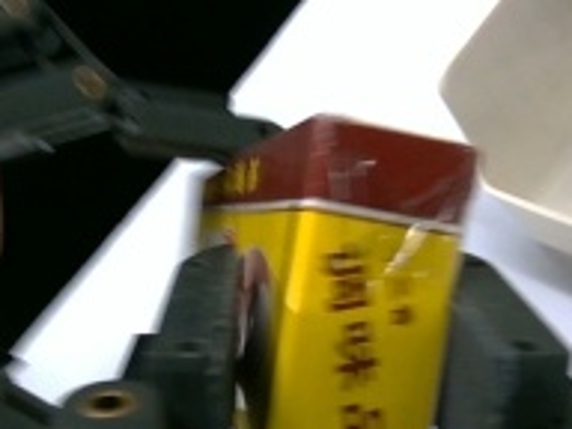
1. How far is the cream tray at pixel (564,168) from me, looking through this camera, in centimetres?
30.6 centimetres
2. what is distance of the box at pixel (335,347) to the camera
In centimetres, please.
9.7 centimetres
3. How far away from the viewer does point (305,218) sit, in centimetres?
9.5 centimetres
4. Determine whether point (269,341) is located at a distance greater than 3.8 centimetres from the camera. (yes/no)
yes
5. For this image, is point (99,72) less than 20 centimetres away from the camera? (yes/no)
yes
